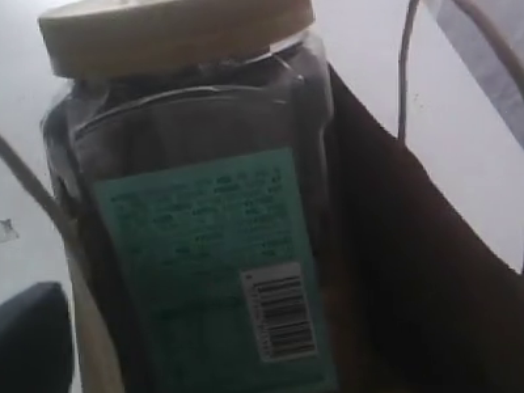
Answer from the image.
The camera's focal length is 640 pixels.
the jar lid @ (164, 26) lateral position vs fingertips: 4 cm to the left
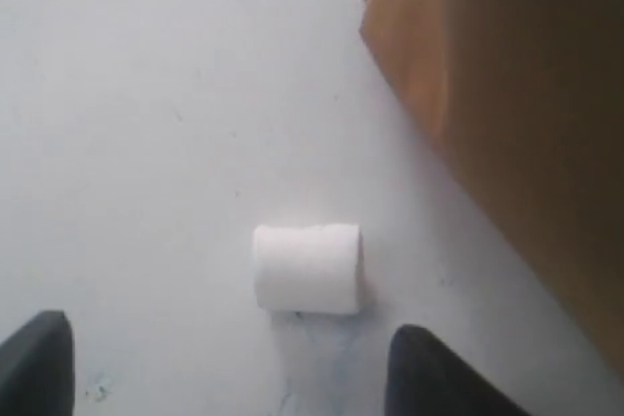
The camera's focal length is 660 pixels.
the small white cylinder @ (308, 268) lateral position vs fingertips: 2 cm to the right
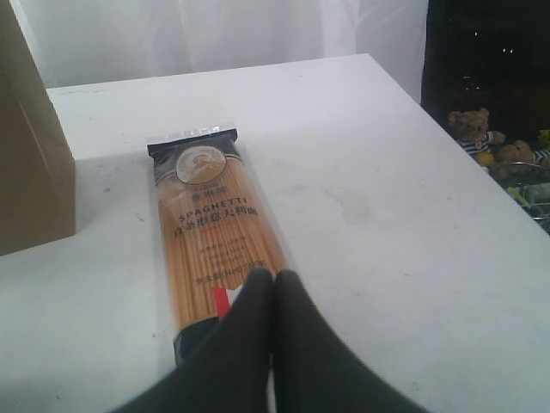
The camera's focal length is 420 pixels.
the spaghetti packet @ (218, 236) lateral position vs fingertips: 4 cm to the left
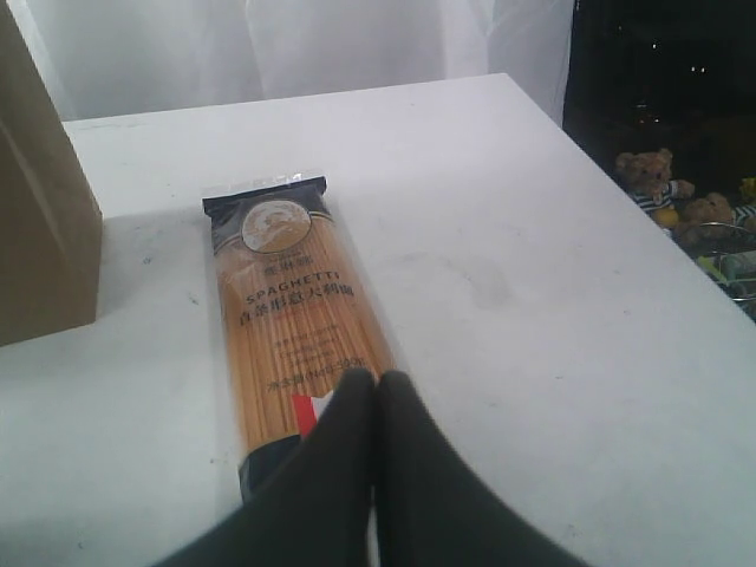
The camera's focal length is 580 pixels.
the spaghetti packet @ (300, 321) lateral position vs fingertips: 4 cm to the left
